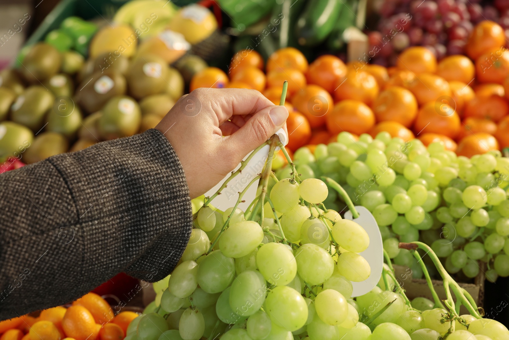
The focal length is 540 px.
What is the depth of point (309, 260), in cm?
33.6
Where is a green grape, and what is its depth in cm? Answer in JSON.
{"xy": [276, 263], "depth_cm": 32.6}
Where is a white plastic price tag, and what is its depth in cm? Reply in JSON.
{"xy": [369, 252], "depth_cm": 38.1}
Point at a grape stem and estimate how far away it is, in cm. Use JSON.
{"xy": [447, 283], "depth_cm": 37.0}
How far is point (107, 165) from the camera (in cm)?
34.6
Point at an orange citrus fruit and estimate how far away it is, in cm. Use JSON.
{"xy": [350, 118], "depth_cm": 73.5}
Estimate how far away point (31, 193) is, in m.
0.33
